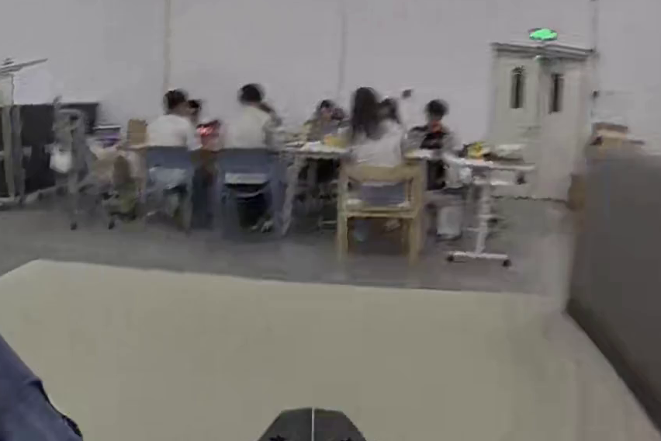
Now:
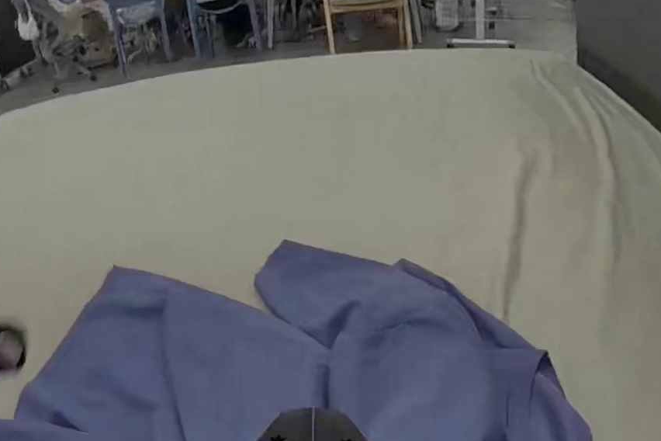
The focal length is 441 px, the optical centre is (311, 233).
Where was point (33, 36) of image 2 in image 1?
[66, 170]
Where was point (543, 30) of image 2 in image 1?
[537, 242]
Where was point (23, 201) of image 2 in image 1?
[72, 379]
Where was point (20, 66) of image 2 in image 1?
[41, 188]
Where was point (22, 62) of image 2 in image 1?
[44, 185]
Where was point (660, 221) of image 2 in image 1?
out of view
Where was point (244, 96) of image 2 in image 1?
[277, 320]
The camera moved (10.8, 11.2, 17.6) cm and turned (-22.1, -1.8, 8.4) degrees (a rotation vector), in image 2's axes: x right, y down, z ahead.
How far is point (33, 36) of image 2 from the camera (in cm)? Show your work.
Same point in image 1: (66, 170)
Lens distortion: too large to triangulate
Depth ≈ 315.8 cm
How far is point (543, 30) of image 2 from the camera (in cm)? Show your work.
Same point in image 1: (537, 242)
Lens distortion: too large to triangulate
Depth ≈ 330.8 cm
